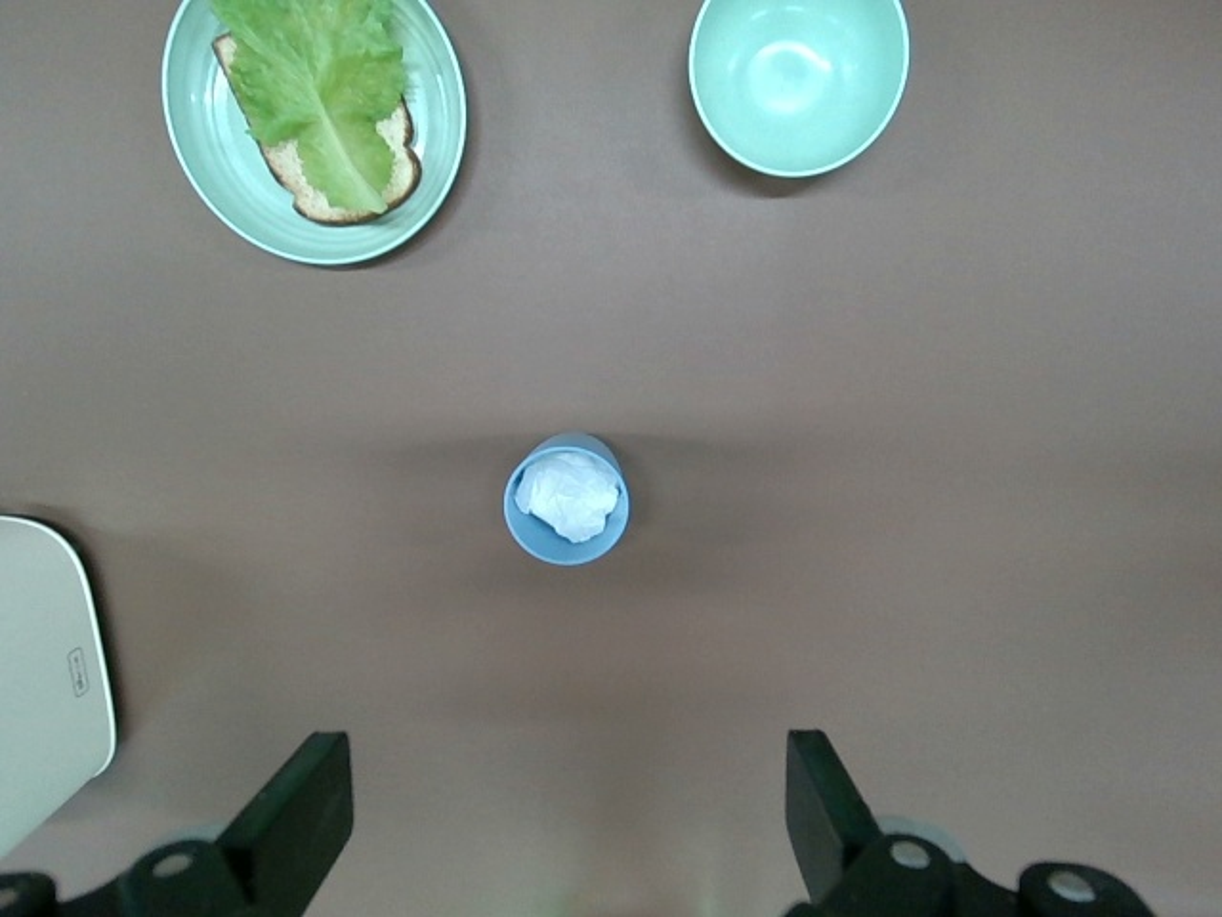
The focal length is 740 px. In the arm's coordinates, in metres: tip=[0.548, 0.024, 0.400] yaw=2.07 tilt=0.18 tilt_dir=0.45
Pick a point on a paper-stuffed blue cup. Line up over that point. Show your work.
Paper-stuffed blue cup: at (566, 495)
Going straight down, the gripper lands at: (607, 404)
Offset right in the image ≈ -0.028 m
Offset up in the image ≈ -0.050 m
Image right, in the arm's axes = (cos(yaw), sin(yaw)) = (cos(2.07), sin(2.07)) = (-0.479, 0.878)
Image up, in the arm's axes = (-sin(yaw), cos(yaw)) = (-0.878, -0.479)
Move = offset right · image right + offset up · image up = -0.028 · (-0.479, 0.878) + (-0.050) · (-0.878, -0.479) = (0.057, -0.001) m
Target = tip + move = (0.548, 0.024) + (0.057, -0.001) = (0.605, 0.023) m
Distance to move = √(0.057² + (-0.001)²) = 0.057 m
Already lined up (within 0.02 m)? 0.057 ≥ 0.02, so no
